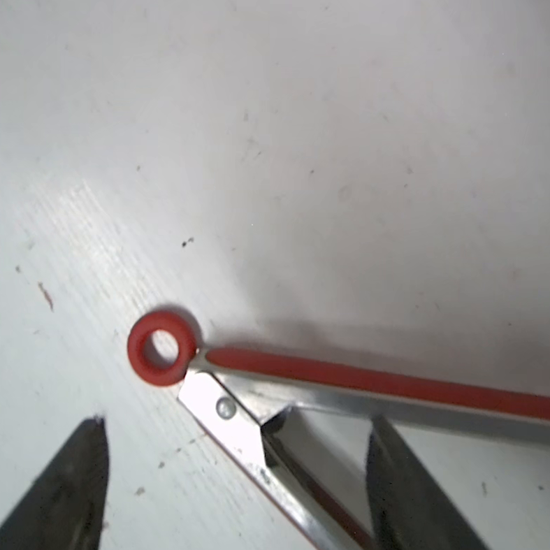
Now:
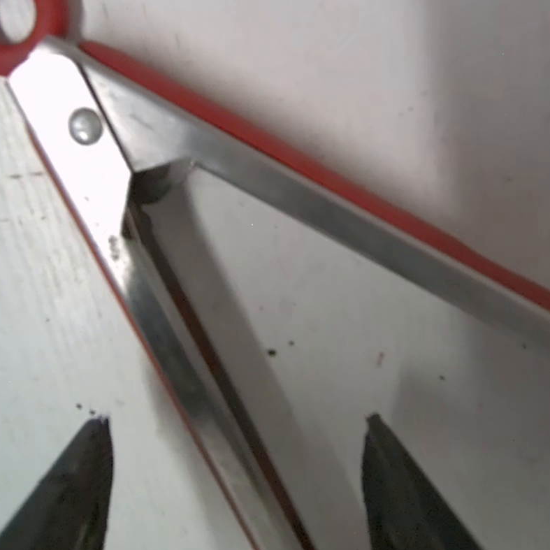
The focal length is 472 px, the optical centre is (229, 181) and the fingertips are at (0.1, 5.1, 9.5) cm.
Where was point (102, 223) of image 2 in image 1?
[253, 463]
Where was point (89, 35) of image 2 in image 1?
[208, 342]
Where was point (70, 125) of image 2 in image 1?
[217, 410]
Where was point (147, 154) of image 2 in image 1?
[265, 411]
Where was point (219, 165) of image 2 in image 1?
[308, 403]
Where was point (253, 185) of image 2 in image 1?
[332, 408]
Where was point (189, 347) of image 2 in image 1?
[332, 527]
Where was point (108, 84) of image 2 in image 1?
[230, 378]
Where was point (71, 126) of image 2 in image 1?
[218, 411]
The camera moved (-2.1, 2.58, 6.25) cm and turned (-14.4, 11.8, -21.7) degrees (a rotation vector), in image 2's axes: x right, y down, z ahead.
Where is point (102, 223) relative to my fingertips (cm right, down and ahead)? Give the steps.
Same point in image 1: (253, 463)
Lens distortion: small, but non-square pixels can throw off triangulation
Depth ≈ 8.8 cm
Right of the camera = (x - centre x) * depth / focal length = (102 - 229) * 8.8 / 472 = -2.4 cm
Down from the camera = (y - centre y) * depth / focal length = (223 - 181) * 8.8 / 472 = 0.8 cm
Offset = (right, down, depth) - fingertips = (-2.4, 0.8, 8.8) - (0.1, 5.1, 9.5) = (-2.5, -4.3, -0.7) cm
Would the fingertips close on that exact spot? no
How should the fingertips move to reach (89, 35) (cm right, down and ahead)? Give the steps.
Same point in image 1: (208, 342)
Lens distortion: small, but non-square pixels can throw off triangulation
Depth ≈ 9.5 cm
Right of the camera ≈ -2.8 cm
Down from the camera ≈ -2.8 cm
Offset = (right, down, depth) - fingertips = (-2.8, -2.8, 9.5) - (0.1, 5.1, 9.5) = (-2.9, -7.9, 0.0) cm
Would the fingertips close on that exact spot? no
